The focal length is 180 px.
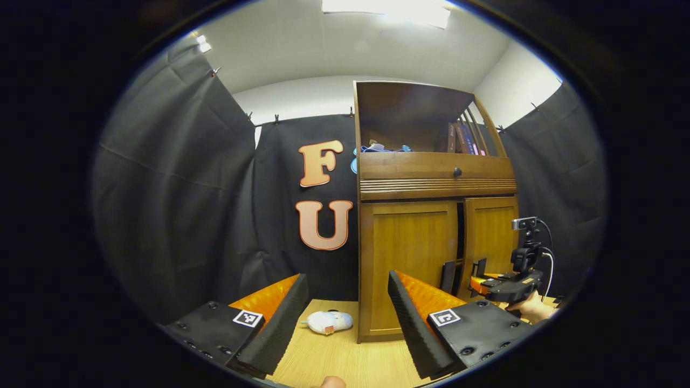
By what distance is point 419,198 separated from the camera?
42.7 centimetres

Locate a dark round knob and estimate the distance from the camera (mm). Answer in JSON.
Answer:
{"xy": [457, 172], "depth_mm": 413}

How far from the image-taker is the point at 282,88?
6.600ft

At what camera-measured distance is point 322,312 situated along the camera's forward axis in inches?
23.33

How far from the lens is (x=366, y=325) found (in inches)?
15.32

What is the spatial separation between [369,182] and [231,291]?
0.85 m

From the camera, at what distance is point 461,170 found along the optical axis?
425 mm

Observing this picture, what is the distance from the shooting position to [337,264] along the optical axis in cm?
91.8

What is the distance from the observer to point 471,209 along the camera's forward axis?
38.5 cm

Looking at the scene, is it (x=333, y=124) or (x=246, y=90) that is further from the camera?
(x=246, y=90)

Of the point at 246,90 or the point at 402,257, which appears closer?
the point at 402,257

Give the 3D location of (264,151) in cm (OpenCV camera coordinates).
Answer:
(-53.9, -34.5, 104.6)

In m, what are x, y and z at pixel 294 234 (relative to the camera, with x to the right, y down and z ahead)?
(-0.291, 0.249, 0.954)

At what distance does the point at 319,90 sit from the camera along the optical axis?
1960 mm

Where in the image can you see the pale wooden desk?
(345, 358)

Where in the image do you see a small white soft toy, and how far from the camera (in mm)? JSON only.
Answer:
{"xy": [328, 321], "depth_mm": 506}

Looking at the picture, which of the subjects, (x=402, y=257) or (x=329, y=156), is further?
(x=329, y=156)

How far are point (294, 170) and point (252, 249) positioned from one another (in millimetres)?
585

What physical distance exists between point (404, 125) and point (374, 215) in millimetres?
731

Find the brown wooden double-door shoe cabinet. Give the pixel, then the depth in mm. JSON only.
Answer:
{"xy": [434, 215], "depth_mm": 422}

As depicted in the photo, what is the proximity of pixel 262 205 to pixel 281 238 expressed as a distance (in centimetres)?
25.3
